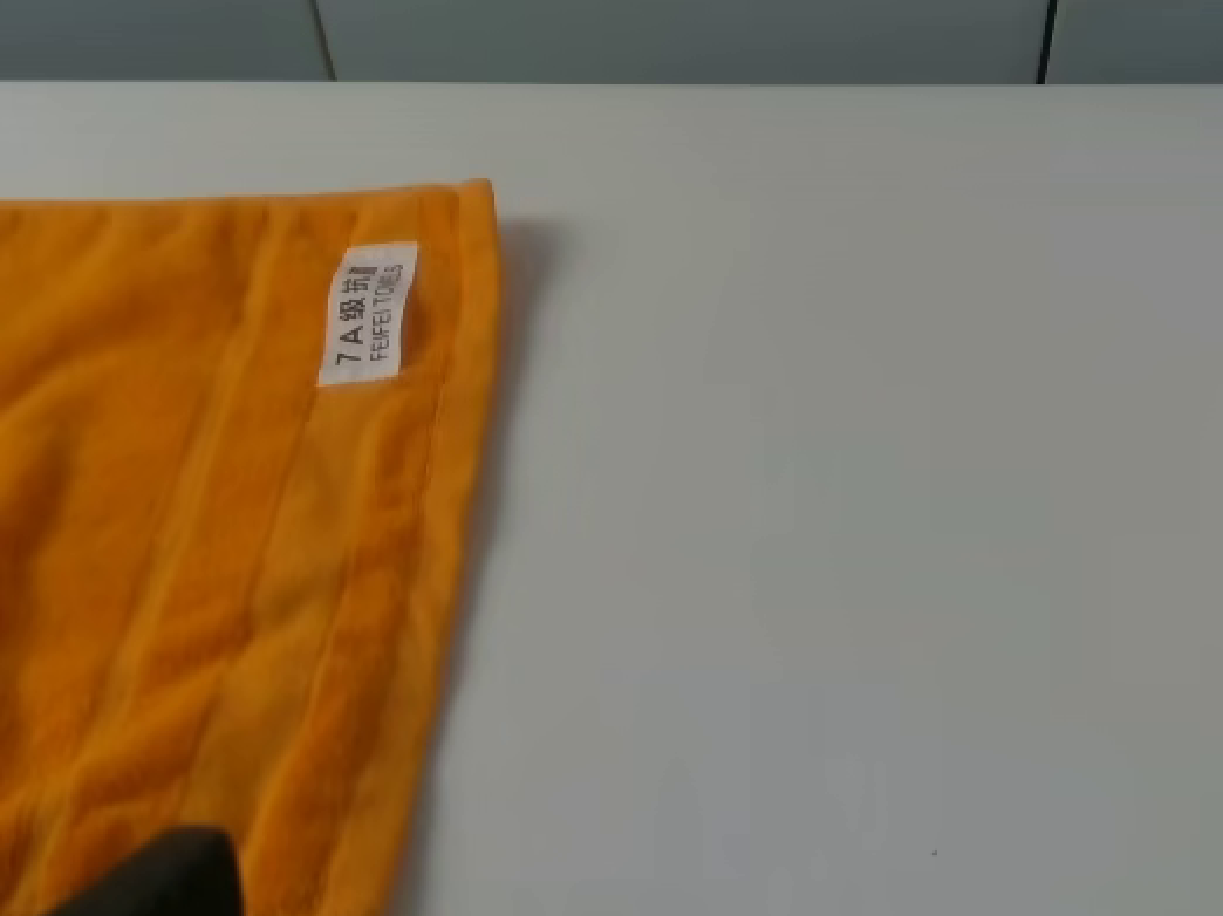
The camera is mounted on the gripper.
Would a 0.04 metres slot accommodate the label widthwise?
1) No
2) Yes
2) Yes

